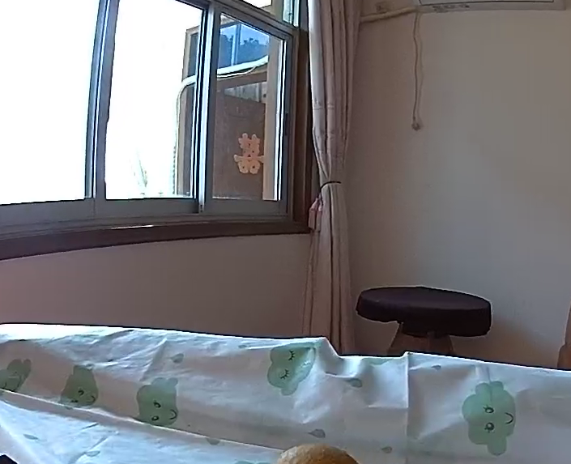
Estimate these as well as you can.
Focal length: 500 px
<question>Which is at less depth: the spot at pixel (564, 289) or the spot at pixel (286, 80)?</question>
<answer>the spot at pixel (564, 289)</answer>
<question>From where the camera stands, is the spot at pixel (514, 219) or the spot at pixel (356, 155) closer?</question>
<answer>the spot at pixel (514, 219)</answer>
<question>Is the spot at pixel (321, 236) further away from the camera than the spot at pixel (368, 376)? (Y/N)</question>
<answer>Y</answer>
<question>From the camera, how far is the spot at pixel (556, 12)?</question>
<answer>~2.12 metres</answer>
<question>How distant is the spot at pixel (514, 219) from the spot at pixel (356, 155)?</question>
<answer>~0.92 metres</answer>
